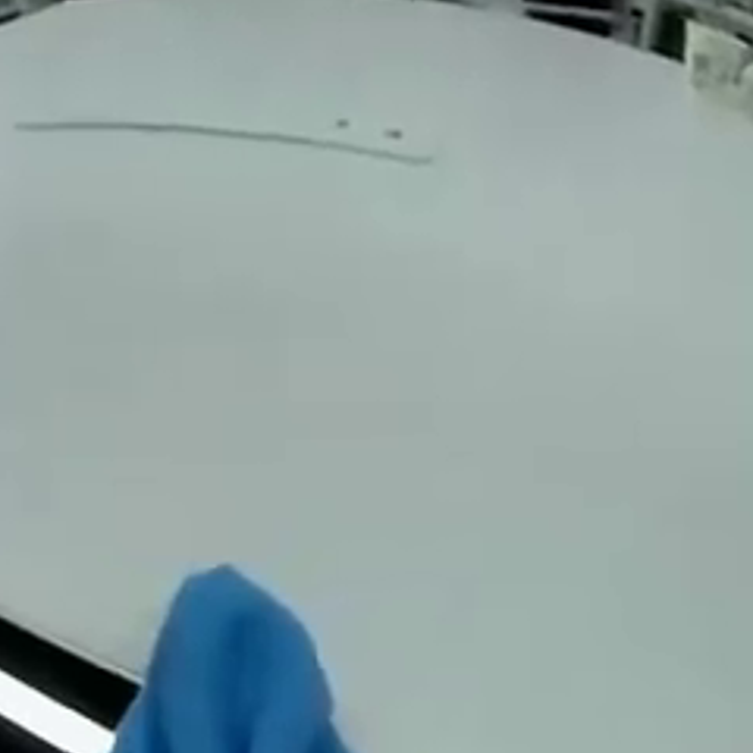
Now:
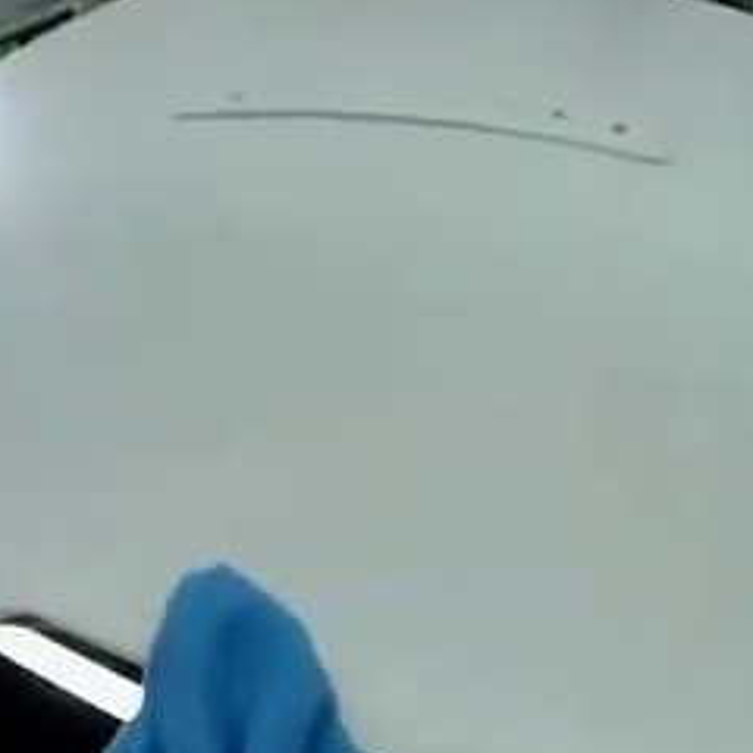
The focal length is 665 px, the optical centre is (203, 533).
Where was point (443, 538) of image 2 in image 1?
[80, 448]
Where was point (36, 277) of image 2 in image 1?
out of view
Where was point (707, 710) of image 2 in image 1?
[274, 589]
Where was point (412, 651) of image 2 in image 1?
[30, 526]
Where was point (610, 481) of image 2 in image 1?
[235, 410]
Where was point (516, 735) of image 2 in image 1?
[91, 590]
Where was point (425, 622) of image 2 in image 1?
[45, 506]
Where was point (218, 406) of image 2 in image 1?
out of view
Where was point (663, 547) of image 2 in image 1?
[267, 460]
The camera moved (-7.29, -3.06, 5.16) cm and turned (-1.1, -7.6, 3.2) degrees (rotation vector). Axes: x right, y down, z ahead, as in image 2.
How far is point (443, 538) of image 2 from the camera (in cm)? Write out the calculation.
In image 1: (80, 448)
Lens distortion: too large to triangulate
Estimated depth ≈ 15.8 cm
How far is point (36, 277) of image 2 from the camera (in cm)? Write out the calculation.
In image 1: out of view, so can't triangulate
Estimated depth ≈ 28.0 cm
